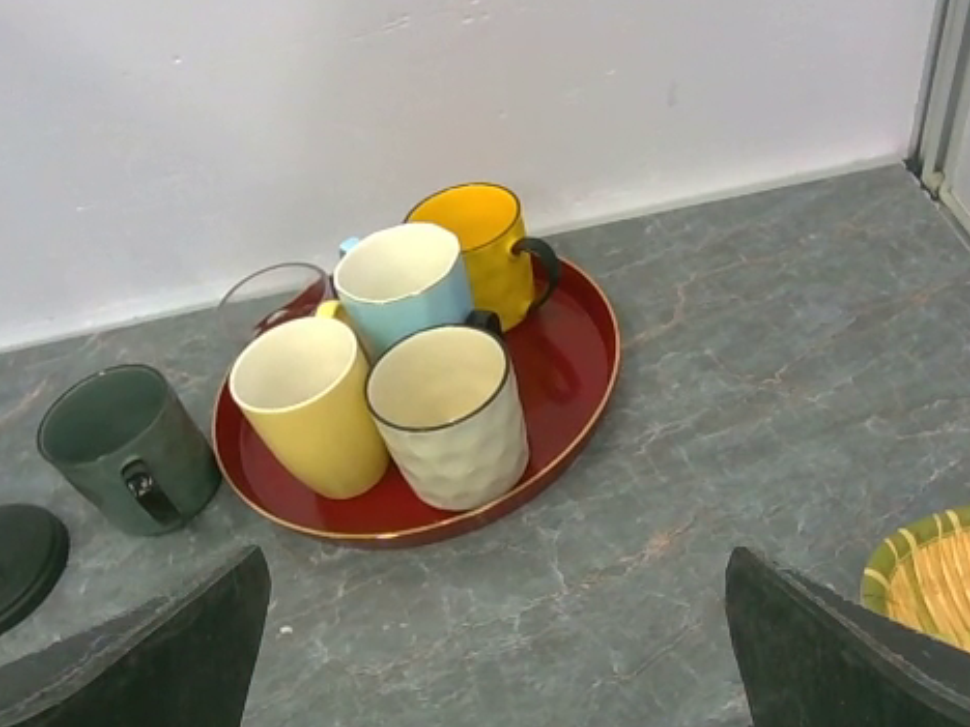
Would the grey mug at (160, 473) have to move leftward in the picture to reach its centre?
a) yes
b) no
b) no
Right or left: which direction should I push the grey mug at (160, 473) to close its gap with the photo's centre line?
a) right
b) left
a) right
